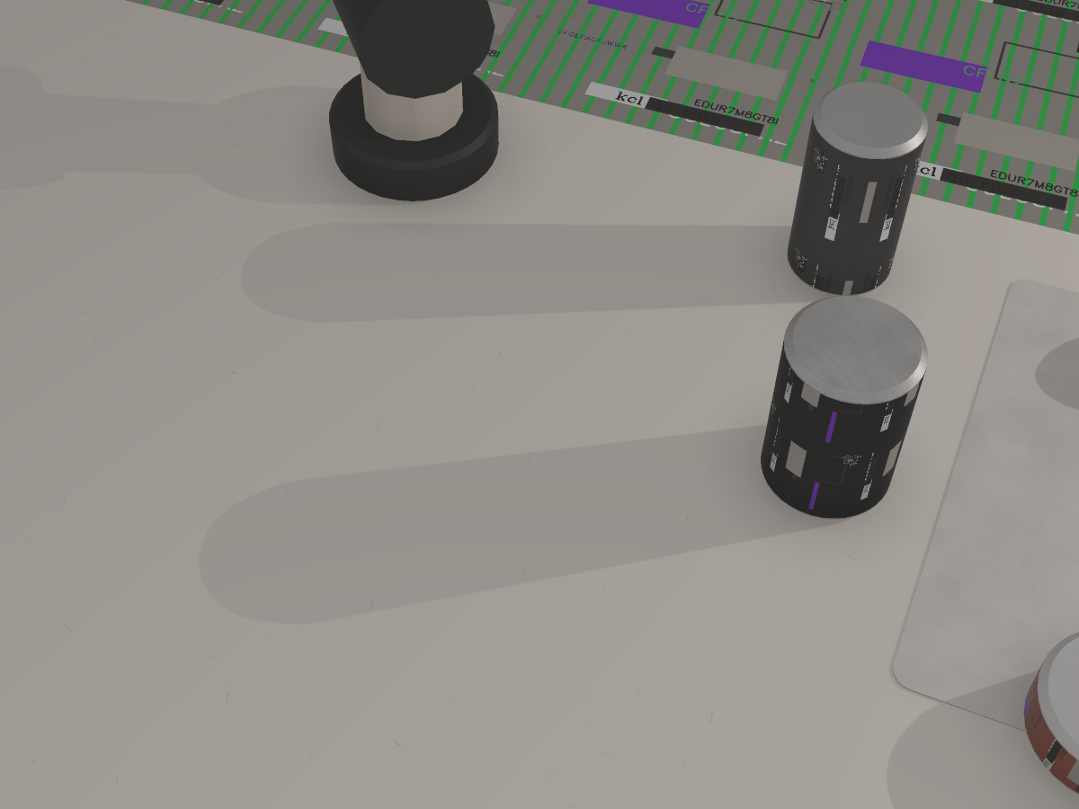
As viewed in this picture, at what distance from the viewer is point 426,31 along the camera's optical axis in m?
0.917

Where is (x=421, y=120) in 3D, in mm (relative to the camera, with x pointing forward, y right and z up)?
(985, -76, 183)

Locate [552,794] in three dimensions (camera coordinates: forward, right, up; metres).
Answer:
(0.750, 0.006, -0.191)

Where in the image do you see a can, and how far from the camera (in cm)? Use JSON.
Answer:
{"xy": [855, 187], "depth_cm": 88.6}

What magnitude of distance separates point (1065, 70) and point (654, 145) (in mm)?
1285

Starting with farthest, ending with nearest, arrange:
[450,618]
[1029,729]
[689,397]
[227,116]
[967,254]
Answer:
[227,116]
[967,254]
[689,397]
[450,618]
[1029,729]

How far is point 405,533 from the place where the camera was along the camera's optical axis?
846mm

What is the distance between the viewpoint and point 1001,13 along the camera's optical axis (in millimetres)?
2201

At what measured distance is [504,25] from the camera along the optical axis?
2.175 m

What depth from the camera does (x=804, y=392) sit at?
78.3cm

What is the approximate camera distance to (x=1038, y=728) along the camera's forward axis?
75.1 cm

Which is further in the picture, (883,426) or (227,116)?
(227,116)

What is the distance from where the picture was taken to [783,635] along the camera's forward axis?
807 millimetres

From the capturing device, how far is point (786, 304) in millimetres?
956

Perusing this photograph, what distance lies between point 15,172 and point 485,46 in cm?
33.6

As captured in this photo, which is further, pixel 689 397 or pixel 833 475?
pixel 689 397

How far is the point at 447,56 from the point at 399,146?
8.2cm

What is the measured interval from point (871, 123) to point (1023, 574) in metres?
0.268
